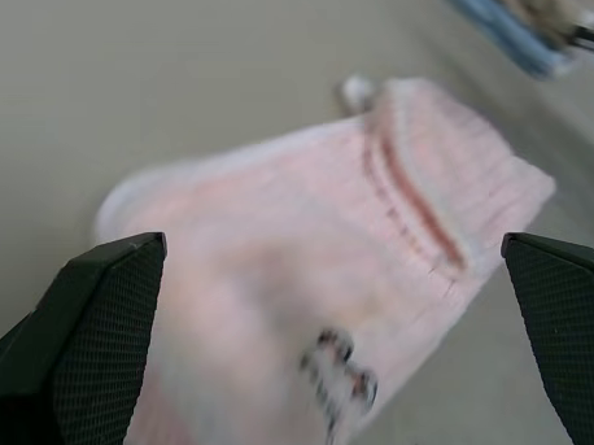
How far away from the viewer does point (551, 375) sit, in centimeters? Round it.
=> About 9 centimeters.
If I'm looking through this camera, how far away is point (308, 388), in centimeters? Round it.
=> Point (308, 388) sits about 18 centimeters away.
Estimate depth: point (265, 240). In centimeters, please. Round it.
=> 21 centimeters.
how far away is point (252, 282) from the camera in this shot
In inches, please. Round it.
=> Roughly 7 inches.
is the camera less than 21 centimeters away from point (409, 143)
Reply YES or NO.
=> NO
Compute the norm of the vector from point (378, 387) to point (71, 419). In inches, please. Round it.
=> Best guess: 6 inches.
